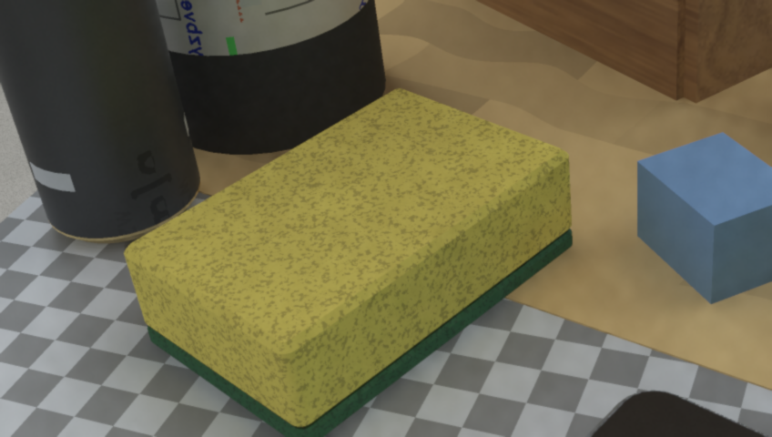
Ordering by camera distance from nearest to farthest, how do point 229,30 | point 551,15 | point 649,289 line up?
point 649,289 < point 229,30 < point 551,15

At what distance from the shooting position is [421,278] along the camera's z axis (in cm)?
30.8

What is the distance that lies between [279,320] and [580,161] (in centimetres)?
14.6

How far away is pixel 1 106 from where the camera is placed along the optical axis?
215.3 cm

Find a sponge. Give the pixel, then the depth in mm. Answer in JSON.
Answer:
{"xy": [351, 258], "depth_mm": 308}

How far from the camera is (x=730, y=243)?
31.8 cm

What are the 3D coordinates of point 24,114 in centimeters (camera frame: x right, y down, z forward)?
(-11.1, -3.2, 36.3)

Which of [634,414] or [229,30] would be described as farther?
[229,30]

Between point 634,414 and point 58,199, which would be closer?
point 634,414

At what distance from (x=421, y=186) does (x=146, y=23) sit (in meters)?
0.101

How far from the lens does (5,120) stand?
82.95 inches

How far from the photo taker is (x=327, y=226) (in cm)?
32.1

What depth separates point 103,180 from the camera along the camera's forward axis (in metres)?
0.371

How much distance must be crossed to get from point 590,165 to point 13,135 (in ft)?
5.961

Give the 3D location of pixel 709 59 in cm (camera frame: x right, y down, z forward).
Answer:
(11.2, -5.5, 41.0)

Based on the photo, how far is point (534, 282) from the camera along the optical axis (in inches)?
13.58

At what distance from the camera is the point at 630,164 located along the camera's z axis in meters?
0.390

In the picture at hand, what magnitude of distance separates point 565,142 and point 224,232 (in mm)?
137
